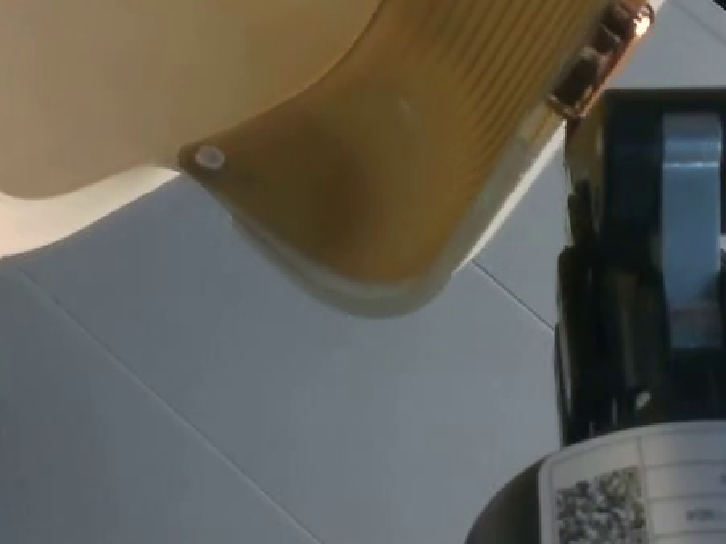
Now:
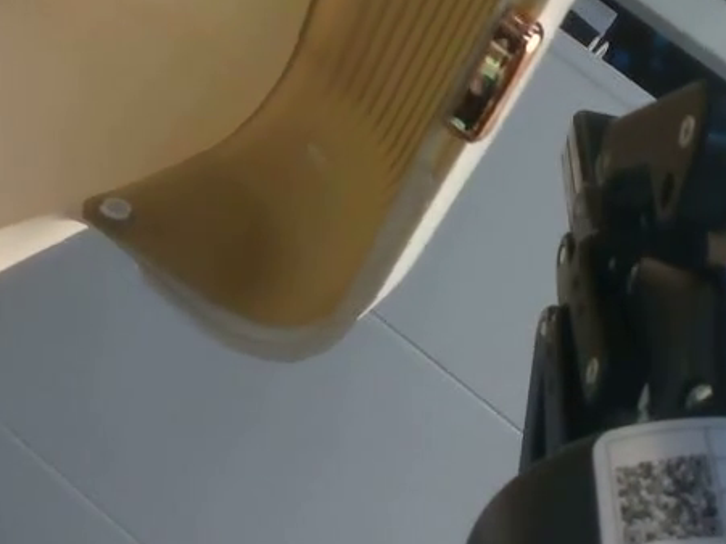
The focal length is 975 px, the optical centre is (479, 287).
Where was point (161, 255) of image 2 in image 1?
[254, 205]
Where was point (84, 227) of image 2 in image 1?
[178, 175]
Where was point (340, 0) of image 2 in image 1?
out of view
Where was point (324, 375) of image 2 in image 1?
hidden
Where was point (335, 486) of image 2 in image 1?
[397, 400]
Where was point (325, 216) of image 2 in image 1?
[413, 170]
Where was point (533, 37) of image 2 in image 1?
[643, 20]
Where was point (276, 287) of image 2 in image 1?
[364, 241]
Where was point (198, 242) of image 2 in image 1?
[289, 193]
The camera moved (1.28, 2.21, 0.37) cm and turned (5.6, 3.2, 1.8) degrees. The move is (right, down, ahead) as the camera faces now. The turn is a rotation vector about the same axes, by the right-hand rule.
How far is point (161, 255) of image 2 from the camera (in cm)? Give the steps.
Same point in image 1: (254, 205)
Lens distortion: small
Corrected for the turn = (254, 205) rotated by (-5.6, -3.2, -1.8) degrees = (196, 308)
Disparity in y = 308 - 255 = 53 px
Pixels from centre = 308 - 287 = 21 px
Depth = (focal length * move down - pixels from centre * move ahead) / disparity = (975 * 2.21 - 21 * 0.37) / 53 = (2154.75 - 7.77) / 53 = 2146.98 / 53 = 40.5 cm
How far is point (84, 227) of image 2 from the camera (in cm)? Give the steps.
Same point in image 1: (178, 175)
Lens distortion: small
Corrected for the turn = (178, 175) rotated by (-5.6, -3.2, -1.8) degrees = (117, 280)
Disparity in y = 280 - 227 = 53 px
Pixels from centre = 280 - 287 = -7 px
Depth = (focal length * move down - pixels from centre * move ahead) / disparity = (975 * 2.21 - (-7) * 0.37) / 53 = (2154.75 - (-2.59)) / 53 = 2157.34 / 53 = 40.7 cm
